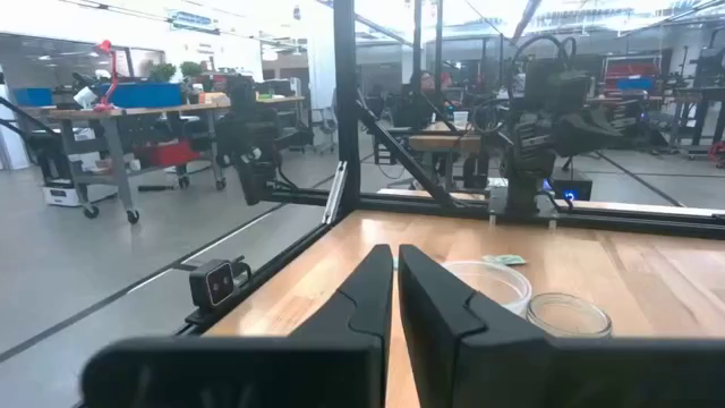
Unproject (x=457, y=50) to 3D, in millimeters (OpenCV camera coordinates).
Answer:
(1041, -1650, 3943)

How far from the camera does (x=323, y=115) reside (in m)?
5.12

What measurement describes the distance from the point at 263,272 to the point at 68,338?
5.985 ft

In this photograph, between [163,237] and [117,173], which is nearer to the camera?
[163,237]

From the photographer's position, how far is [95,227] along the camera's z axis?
3185mm

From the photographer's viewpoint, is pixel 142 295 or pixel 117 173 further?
pixel 117 173

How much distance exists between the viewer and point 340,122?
0.78 meters

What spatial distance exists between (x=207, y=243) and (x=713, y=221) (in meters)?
2.78

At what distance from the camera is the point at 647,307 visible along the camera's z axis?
0.43 meters

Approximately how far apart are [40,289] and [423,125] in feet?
8.28

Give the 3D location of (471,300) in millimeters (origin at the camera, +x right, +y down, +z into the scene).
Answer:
(21, 18, 69)

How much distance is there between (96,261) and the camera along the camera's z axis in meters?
2.54

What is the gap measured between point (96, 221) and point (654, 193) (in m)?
4.97

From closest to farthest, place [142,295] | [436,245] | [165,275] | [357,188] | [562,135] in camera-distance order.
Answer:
1. [562,135]
2. [436,245]
3. [357,188]
4. [142,295]
5. [165,275]

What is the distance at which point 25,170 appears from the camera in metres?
5.04

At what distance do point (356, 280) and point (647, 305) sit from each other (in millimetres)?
506

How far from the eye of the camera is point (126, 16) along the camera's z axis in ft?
14.73

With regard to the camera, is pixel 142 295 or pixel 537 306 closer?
pixel 537 306

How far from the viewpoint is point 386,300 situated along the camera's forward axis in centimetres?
7.1

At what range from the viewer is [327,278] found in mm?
525

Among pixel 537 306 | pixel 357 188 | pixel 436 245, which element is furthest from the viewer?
pixel 357 188

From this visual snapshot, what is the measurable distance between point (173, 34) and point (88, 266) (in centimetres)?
359.2

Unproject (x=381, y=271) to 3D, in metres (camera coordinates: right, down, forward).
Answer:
(0.005, 0.015, 0.084)
